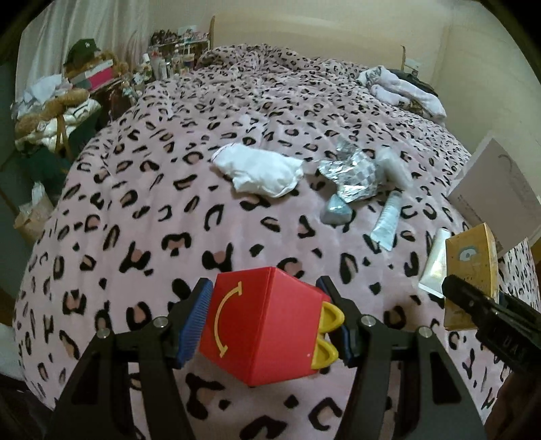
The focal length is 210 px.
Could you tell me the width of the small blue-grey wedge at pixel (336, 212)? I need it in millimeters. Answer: 39 mm.
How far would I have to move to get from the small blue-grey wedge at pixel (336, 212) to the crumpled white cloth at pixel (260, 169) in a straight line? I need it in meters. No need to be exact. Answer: 0.11 m.
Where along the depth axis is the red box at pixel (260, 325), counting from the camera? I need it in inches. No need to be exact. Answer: 3 in.
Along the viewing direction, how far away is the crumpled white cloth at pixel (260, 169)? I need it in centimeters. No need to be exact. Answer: 26 cm.
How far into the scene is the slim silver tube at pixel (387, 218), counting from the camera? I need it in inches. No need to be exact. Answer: 10 in.
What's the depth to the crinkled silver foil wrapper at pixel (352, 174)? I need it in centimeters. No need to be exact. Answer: 27 cm.
